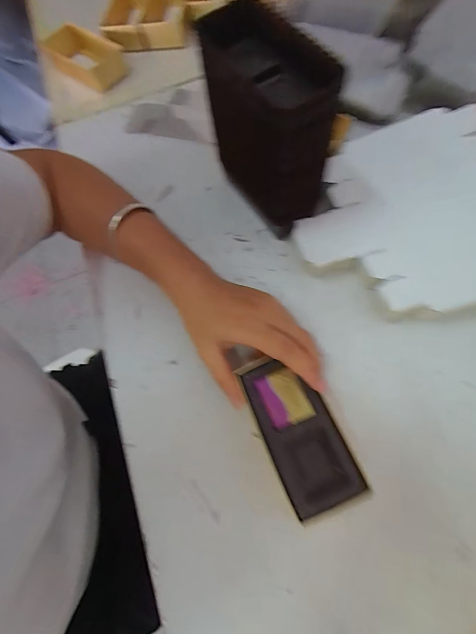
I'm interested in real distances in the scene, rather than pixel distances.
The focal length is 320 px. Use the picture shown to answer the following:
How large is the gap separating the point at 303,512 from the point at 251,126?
1.078ft

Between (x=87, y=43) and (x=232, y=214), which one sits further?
(x=87, y=43)

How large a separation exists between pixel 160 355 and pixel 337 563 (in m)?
0.21

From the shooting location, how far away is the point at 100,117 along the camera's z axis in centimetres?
42.3

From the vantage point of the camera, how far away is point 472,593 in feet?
0.70

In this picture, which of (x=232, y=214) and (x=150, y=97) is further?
(x=150, y=97)

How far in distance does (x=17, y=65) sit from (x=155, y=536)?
101.8cm

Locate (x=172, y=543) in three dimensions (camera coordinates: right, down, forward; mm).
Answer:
(-50, 175, 247)

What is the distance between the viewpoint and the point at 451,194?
0.977 feet

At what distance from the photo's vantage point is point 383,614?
0.727 ft

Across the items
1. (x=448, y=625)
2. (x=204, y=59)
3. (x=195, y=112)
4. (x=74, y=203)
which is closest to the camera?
(x=448, y=625)

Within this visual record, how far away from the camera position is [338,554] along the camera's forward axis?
0.781 feet

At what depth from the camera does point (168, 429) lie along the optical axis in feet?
0.91

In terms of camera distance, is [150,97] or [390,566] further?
[150,97]

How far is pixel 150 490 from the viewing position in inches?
10.18

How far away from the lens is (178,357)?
0.969 feet

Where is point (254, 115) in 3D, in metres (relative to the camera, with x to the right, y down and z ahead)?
(0.015, -0.181, 0.287)

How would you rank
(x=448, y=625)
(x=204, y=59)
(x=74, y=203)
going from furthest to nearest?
(x=74, y=203) → (x=204, y=59) → (x=448, y=625)

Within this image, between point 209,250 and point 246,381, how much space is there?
0.15 metres

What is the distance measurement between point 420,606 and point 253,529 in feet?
0.40

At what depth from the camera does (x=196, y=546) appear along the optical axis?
24.4cm

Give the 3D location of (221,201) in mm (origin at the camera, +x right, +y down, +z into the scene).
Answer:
(-19, -129, 358)

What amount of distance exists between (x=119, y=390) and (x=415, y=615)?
0.28m
